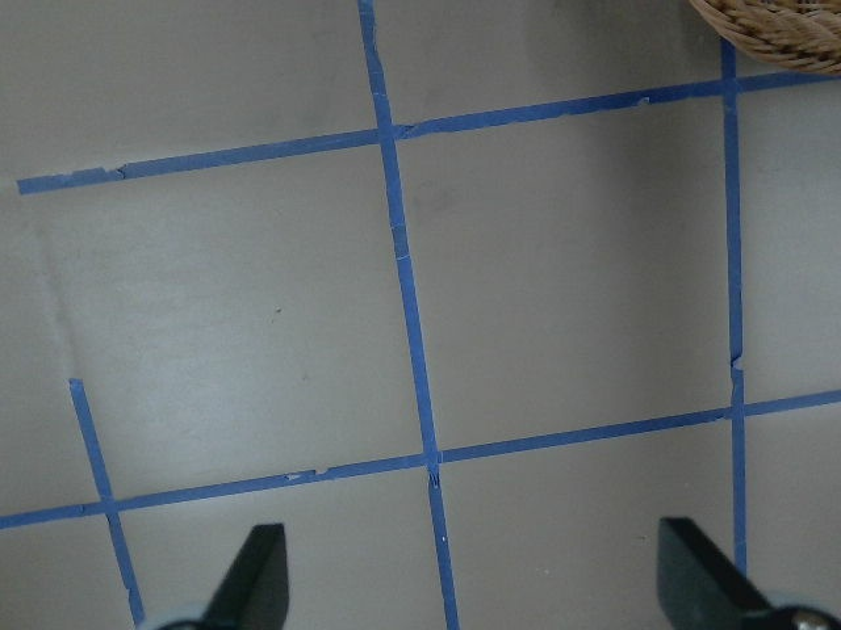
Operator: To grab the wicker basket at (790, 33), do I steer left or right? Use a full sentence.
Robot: Relative to my fingers, the wicker basket at (790, 33) is on my right.
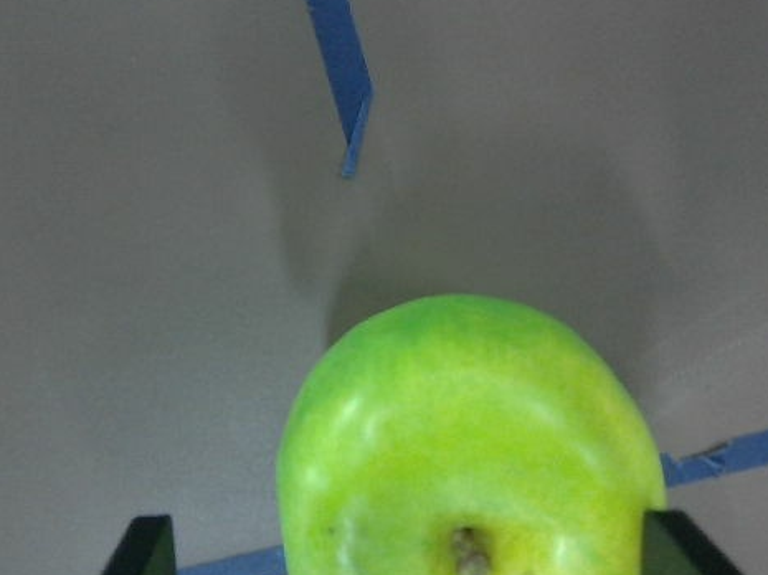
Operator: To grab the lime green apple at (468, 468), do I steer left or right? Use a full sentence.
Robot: Relative to my fingers, the lime green apple at (468, 468) is on my right.
